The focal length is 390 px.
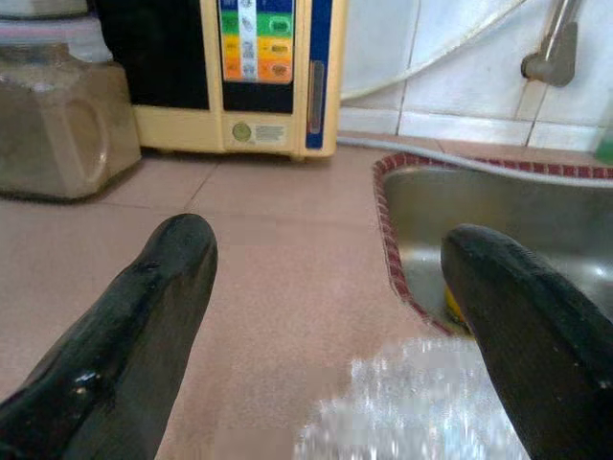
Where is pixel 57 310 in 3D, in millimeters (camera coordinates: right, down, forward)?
(-158, 51, 239)

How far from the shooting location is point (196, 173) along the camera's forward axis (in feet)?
1.36

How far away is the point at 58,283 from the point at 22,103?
0.14 meters

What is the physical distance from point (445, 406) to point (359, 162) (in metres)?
0.35

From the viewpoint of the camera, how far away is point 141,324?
2.46 inches

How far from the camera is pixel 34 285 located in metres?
0.26

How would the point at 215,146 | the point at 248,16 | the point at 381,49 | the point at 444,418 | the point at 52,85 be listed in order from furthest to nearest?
the point at 381,49 > the point at 215,146 > the point at 248,16 > the point at 52,85 > the point at 444,418

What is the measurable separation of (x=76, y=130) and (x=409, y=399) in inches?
12.49

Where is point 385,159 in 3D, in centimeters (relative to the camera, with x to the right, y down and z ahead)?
(9.3, -8.7, 48.6)

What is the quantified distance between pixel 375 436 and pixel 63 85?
1.059 feet

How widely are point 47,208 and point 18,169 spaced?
1.51 inches

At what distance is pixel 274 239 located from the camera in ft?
1.05

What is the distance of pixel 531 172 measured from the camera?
0.49m

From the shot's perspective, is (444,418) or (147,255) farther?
(444,418)

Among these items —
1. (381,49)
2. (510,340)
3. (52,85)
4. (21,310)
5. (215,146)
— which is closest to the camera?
(510,340)

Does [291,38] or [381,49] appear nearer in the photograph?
[291,38]

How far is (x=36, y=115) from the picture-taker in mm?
296

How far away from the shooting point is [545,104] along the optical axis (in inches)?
21.06

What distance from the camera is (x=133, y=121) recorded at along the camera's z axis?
15.11 inches

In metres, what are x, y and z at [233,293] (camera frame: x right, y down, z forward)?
(-0.053, 0.044, 0.262)

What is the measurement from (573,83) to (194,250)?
1.998ft

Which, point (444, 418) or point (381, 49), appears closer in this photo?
point (444, 418)

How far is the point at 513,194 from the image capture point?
0.50 metres
